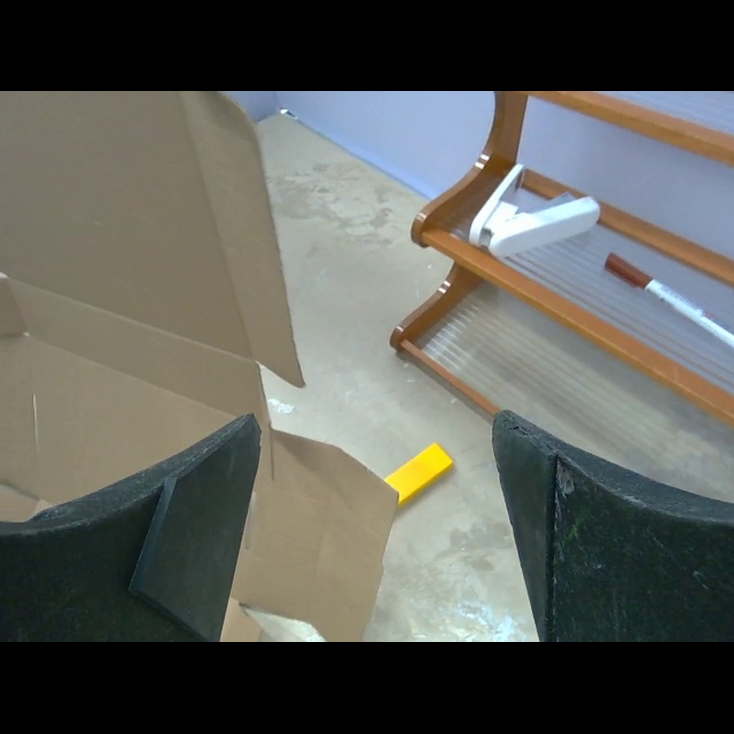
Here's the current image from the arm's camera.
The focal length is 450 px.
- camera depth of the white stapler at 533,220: 38.7 cm.
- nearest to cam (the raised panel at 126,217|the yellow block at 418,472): The raised panel.
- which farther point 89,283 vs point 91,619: Point 89,283.
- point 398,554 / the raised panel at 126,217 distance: 35.0 cm.
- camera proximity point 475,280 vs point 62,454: Point 62,454.
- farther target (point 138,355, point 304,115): Point 304,115.
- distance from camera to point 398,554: 42.3 cm.
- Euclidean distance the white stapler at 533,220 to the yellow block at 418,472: 25.7 cm.
